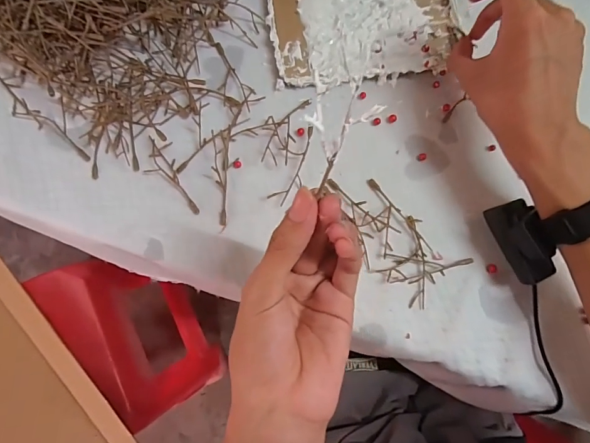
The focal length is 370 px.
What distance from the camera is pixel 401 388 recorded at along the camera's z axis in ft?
1.522

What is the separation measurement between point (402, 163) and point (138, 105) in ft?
0.842

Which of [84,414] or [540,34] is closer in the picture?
[540,34]

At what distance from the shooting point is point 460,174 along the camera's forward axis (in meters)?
0.361

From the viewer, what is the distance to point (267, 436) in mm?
196

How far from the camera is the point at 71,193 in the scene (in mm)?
334

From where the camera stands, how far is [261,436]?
7.70 inches

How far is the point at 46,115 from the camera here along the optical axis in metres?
0.344

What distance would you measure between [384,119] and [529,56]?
0.130m

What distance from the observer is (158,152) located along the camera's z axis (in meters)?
0.344

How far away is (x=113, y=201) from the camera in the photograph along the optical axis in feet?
1.103

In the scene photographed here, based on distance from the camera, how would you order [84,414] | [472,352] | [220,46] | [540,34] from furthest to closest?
[84,414] → [220,46] → [472,352] → [540,34]

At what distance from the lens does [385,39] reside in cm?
37.5

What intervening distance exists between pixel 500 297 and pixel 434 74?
225 mm

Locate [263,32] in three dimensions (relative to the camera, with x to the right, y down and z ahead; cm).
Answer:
(-3.2, -19.1, 37.5)

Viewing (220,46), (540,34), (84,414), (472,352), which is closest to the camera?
(540,34)

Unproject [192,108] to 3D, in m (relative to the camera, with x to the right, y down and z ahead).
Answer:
(-0.097, -0.106, 0.352)

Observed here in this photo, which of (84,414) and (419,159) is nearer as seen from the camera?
(419,159)

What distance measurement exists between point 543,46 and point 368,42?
165 millimetres

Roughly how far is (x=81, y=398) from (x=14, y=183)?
386 mm

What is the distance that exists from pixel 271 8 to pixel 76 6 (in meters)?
0.174

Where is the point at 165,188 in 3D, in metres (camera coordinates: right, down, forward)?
(-0.118, -0.030, 0.341)

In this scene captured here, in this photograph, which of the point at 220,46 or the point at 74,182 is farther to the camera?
the point at 220,46
